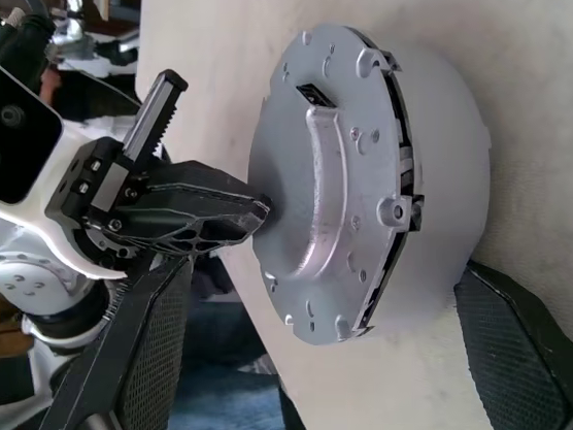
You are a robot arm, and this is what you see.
Operator: Tell me the distance from the viewpoint to the motor housing at (445,168). Measure in mm.
Robot: 79
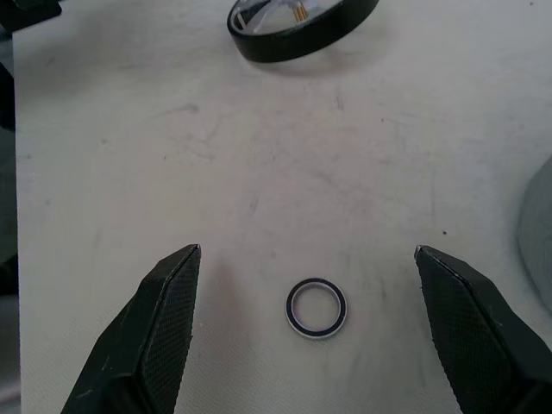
Operator: Tell me the distance from the viewpoint to point (401,245). Measure in mm.
Robot: 116
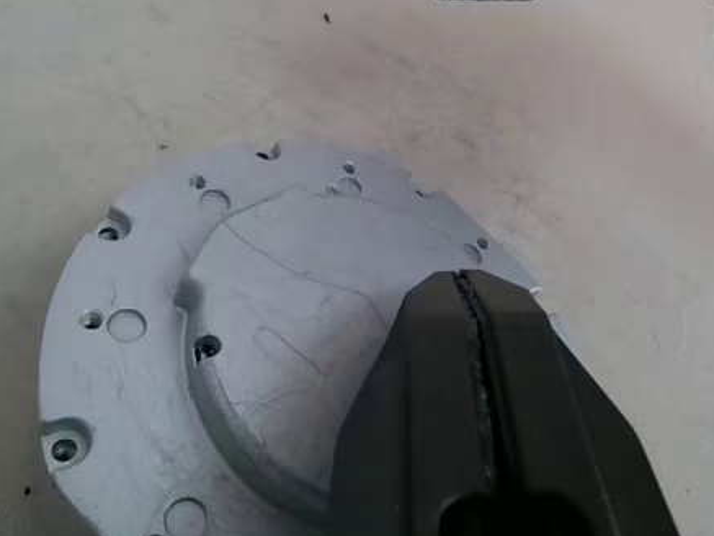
Operator: Tell me the distance from the viewpoint to point (507,193). Measure in mm.
Robot: 209
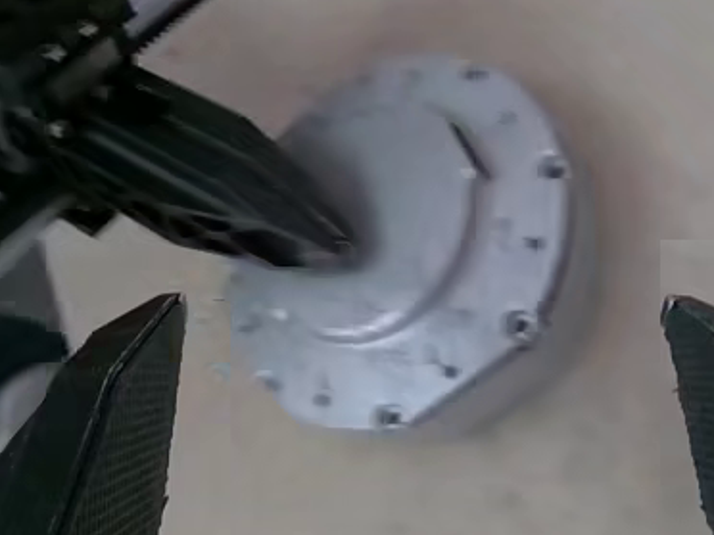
Operator: Tell me the distance from the viewpoint to the motor housing at (402,252). Measure in mm.
Robot: 154
